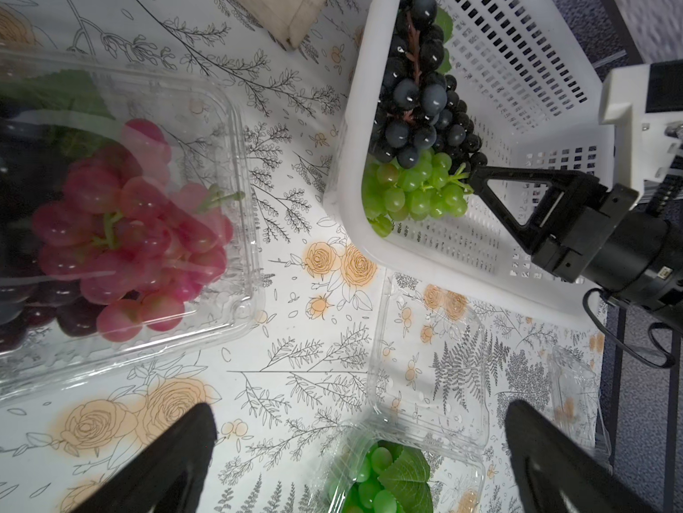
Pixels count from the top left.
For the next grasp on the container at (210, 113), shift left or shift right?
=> Left
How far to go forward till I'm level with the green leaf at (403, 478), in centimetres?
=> 7.6 centimetres
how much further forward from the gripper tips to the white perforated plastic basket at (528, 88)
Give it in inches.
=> 12.7 inches
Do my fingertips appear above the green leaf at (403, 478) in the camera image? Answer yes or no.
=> Yes
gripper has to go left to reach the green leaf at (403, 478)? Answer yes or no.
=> No
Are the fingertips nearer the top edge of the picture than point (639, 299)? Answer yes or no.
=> No
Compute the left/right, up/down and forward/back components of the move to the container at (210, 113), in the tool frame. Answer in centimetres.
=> Left: 10.3 centimetres, up: 6.9 centimetres and forward: 16.6 centimetres
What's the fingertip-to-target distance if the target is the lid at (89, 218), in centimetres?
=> 12.8 centimetres
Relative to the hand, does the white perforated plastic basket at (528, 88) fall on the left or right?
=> Right
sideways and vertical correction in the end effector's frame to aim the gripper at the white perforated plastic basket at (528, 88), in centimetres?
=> Right: 19.8 centimetres and up: 8.1 centimetres
